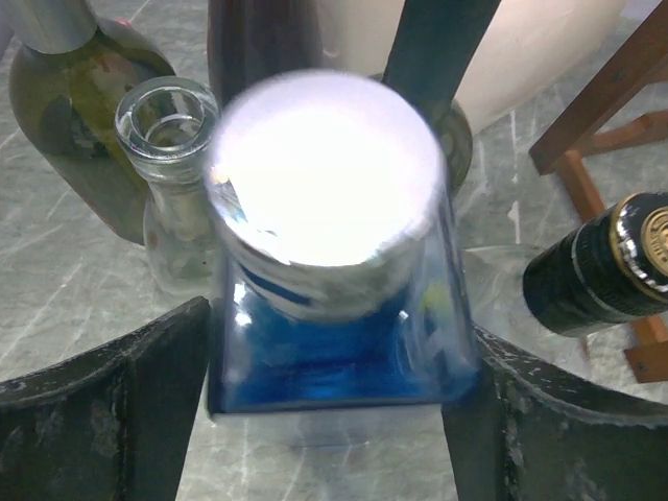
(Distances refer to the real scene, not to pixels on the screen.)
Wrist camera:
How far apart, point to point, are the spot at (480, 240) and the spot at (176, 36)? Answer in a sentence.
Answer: The spot at (480, 240) and the spot at (176, 36) sit about 362 mm from each other.
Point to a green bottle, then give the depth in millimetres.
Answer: (80, 115), 189 mm
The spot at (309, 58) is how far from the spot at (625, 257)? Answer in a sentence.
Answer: A string stretched from the spot at (625, 257) to the spot at (309, 58) would measure 203 mm.
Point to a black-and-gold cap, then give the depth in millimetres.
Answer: (634, 261), 101 mm
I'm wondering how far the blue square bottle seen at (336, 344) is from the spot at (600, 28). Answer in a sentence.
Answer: The spot at (600, 28) and the blue square bottle seen at (336, 344) are 309 mm apart.
